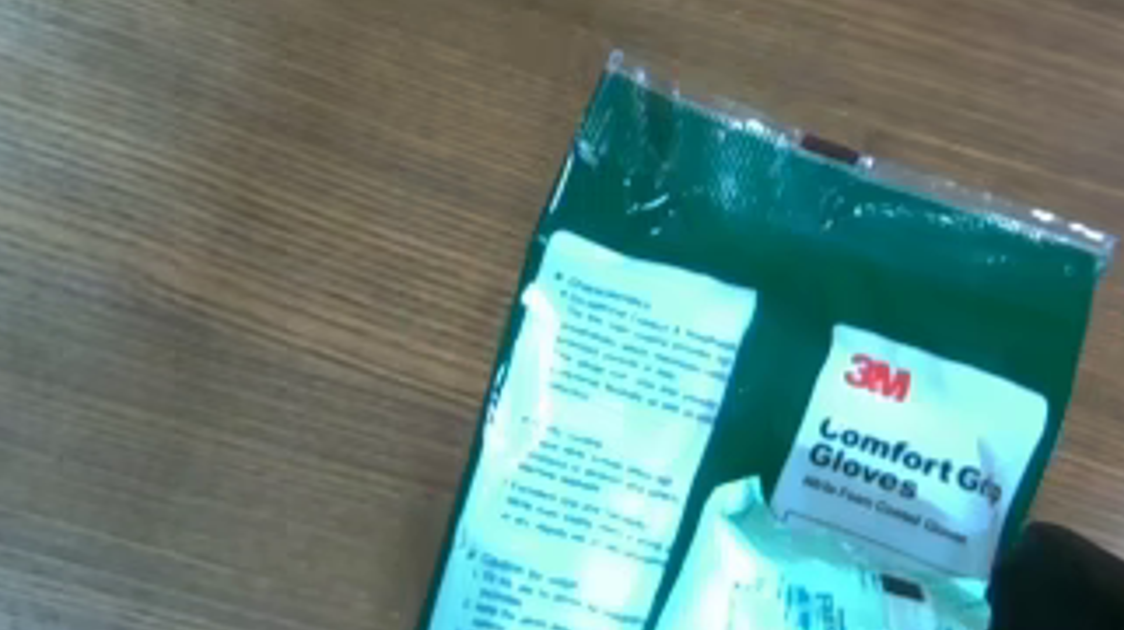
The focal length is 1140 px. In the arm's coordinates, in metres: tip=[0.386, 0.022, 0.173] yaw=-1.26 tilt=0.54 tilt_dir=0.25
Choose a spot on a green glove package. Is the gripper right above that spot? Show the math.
Green glove package: at (775, 400)
Going straight down, the gripper lands at: (369, 396)
Gap right in the picture ≈ 0.097 m
Gap up in the picture ≈ 0.000 m
Picture right, in the arm's axes = (cos(yaw), sin(yaw)) = (cos(-1.26), sin(-1.26)) = (0.306, -0.952)
Picture up, in the arm's axes = (-sin(yaw), cos(yaw)) = (0.952, 0.306)
Move = gap right * picture right + gap up * picture up = 0.097 * (0.306, -0.952) + 0.000 * (0.952, 0.306) = (0.030, -0.092) m
Goal = tip + move = (0.386, 0.022) + (0.030, -0.092) = (0.416, -0.070) m
Length of the move = sqrt(0.030^2 + (-0.092)^2) = 0.097 m
Lined up (within 0.02 m)? 0.097 >= 0.02, so no
